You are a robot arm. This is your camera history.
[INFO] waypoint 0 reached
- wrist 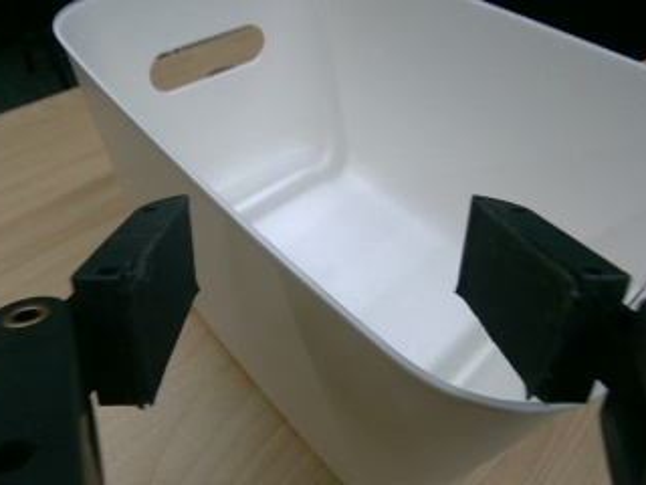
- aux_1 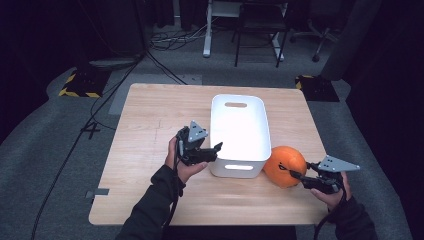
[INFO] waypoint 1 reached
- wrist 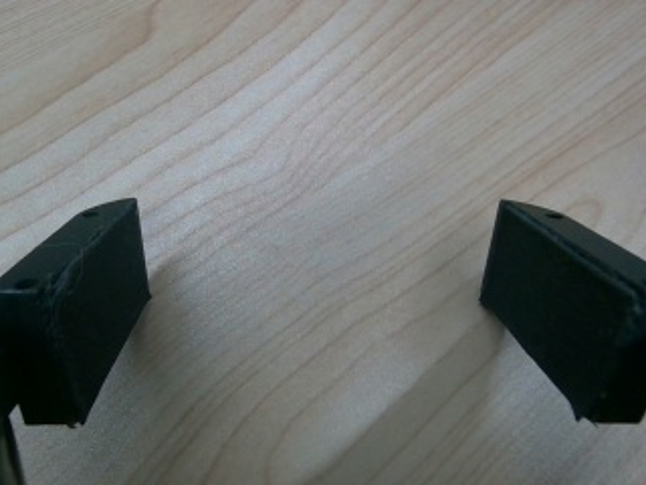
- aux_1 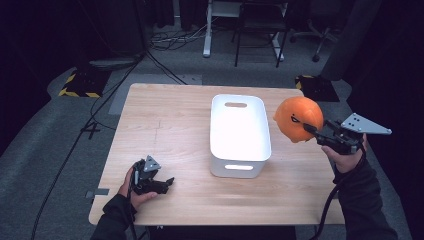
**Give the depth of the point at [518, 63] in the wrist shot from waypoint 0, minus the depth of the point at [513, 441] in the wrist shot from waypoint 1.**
0.150 m.

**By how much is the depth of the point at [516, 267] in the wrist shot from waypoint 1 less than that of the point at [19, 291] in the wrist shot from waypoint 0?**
0.179 m.

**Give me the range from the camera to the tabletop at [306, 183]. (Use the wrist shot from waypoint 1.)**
0.122 m.

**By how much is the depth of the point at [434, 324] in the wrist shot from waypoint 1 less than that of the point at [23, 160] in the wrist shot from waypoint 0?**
0.239 m.

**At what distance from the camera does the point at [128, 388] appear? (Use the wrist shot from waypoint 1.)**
0.097 m.

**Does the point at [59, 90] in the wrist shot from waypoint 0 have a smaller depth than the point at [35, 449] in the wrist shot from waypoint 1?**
No.

